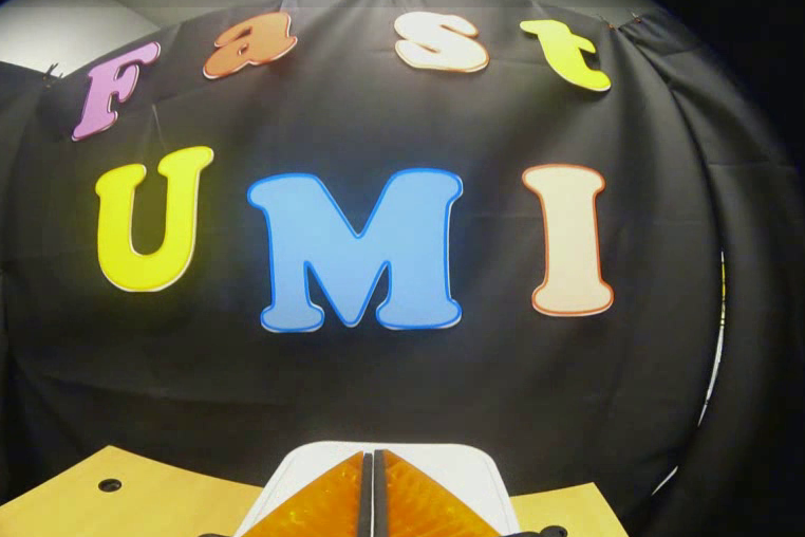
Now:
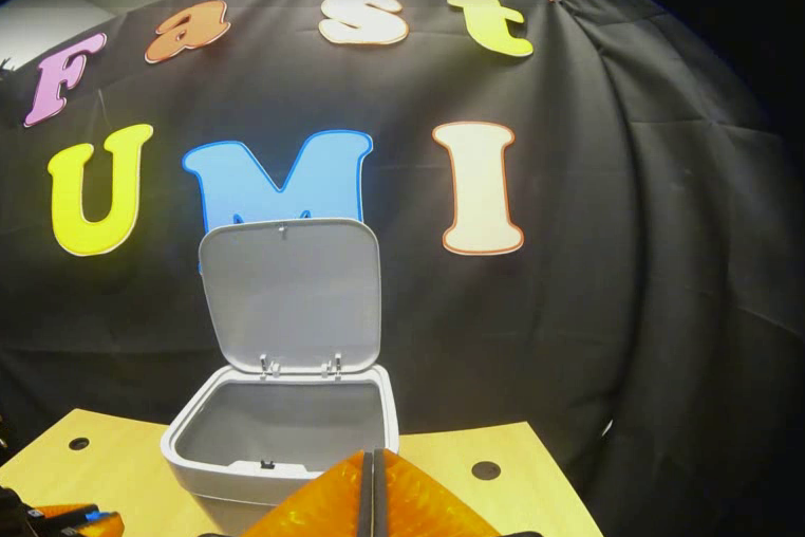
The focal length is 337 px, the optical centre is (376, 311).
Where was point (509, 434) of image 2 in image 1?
[577, 496]
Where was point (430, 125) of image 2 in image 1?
[519, 167]
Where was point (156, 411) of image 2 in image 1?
[202, 460]
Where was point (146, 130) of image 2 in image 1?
[205, 154]
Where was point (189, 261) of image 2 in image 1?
[251, 308]
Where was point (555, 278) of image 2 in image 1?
[639, 337]
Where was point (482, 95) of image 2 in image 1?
[568, 134]
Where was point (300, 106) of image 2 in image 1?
[380, 137]
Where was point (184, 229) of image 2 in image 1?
[247, 272]
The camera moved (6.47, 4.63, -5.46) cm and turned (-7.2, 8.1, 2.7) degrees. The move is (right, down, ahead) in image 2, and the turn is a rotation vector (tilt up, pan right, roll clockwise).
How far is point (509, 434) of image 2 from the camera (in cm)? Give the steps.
In image 1: (577, 496)
Lens distortion: too large to triangulate
Estimated depth ~ 65.1 cm
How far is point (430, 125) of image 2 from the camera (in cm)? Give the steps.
In image 1: (519, 167)
Lens distortion: too large to triangulate
Estimated depth ~ 54.8 cm
